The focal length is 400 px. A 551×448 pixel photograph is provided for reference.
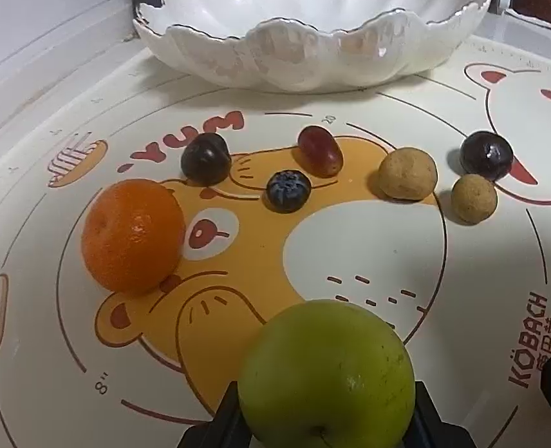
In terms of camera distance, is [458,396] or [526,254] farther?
[526,254]

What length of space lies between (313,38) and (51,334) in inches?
7.71

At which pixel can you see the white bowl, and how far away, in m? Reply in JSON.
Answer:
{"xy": [311, 46], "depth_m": 0.202}

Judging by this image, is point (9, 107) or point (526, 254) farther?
point (9, 107)

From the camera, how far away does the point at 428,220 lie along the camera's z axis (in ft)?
0.580

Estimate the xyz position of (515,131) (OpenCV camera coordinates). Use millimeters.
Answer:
(156, -68, 225)

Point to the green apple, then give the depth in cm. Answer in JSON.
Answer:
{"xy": [327, 388], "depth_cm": 8.2}

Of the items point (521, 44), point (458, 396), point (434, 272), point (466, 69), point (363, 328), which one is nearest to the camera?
point (363, 328)

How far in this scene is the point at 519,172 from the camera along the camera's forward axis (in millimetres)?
196

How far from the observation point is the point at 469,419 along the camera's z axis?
0.111m

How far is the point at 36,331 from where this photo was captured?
16.3 cm

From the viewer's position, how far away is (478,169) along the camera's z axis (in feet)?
0.602

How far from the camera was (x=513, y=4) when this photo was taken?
1.462 ft

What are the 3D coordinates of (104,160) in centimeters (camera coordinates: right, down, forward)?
(-11.7, -4.6, 25.3)

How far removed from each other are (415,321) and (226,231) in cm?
9.5

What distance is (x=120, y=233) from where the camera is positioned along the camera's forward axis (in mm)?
147

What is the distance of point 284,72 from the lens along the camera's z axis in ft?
0.734

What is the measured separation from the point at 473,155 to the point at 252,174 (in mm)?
117

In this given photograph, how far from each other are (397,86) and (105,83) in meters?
0.278

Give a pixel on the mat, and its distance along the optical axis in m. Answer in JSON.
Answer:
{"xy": [9, 214], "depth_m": 0.235}
